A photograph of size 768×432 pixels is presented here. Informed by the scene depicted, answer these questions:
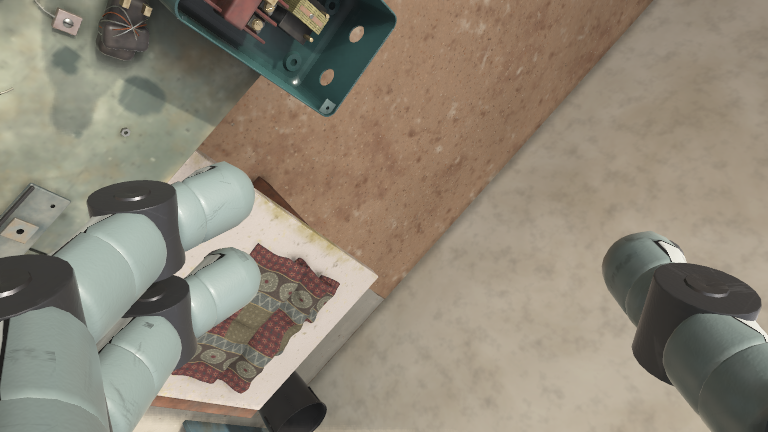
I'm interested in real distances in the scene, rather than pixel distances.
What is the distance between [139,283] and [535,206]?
2330 mm

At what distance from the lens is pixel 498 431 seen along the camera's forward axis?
2.007 meters

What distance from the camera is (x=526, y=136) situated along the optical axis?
7.980ft

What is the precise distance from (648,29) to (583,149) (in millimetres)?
668

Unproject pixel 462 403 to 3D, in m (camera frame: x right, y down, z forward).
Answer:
(0.317, 0.758, 2.107)

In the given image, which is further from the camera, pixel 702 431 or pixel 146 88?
pixel 702 431

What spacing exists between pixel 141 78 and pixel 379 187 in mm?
1528

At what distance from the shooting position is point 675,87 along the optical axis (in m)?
2.247

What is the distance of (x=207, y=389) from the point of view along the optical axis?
3.858 ft

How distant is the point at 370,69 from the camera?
1.619m

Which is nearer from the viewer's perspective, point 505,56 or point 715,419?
point 715,419

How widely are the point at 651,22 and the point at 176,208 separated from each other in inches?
110.11

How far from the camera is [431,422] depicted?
2131mm

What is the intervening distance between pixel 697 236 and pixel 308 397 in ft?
5.292

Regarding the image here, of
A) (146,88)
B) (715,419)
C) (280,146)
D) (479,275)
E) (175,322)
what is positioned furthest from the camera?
(479,275)

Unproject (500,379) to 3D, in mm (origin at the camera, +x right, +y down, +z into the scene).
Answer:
(465, 653, 2080)

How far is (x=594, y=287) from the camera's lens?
2064mm

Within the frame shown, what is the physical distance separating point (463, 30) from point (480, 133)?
0.514 metres

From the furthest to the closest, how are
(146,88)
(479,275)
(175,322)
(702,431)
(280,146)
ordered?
(479,275) → (702,431) → (280,146) → (146,88) → (175,322)

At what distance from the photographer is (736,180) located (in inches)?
78.54

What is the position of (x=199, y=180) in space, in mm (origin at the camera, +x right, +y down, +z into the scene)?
(-40, -8, 112)

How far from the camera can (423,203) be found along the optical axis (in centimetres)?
221.0

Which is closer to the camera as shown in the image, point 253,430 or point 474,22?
point 474,22
